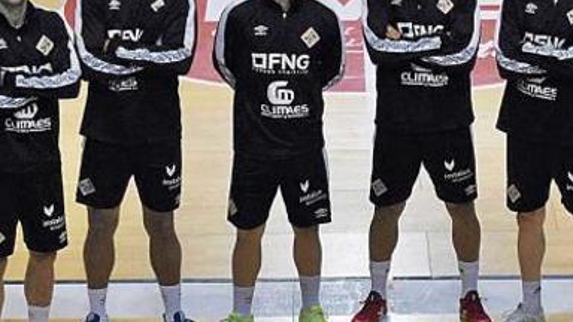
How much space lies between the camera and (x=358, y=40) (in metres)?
11.9

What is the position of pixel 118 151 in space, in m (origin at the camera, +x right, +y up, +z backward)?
(-0.74, 0.04, -8.15)

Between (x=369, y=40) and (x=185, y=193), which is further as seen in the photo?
(x=185, y=193)

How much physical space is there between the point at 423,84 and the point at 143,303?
178cm

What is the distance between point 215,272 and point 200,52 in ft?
9.63

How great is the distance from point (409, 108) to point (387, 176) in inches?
14.3

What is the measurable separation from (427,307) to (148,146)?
5.20 feet

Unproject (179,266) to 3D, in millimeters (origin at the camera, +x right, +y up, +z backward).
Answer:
(-487, -480, -8409)

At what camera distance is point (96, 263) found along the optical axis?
8.38m

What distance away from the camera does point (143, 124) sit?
811 cm

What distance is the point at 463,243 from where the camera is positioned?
8.49 metres

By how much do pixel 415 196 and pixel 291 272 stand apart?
1137 millimetres

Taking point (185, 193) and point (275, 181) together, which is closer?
point (275, 181)

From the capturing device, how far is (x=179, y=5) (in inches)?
319

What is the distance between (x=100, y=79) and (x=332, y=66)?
3.33 ft

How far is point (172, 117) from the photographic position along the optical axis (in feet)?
26.8

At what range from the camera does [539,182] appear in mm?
8207

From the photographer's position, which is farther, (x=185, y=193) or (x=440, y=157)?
(x=185, y=193)

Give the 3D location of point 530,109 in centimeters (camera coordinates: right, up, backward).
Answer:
(107, 23, -809)

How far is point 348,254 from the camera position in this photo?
30.3ft

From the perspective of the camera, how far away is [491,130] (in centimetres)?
1071
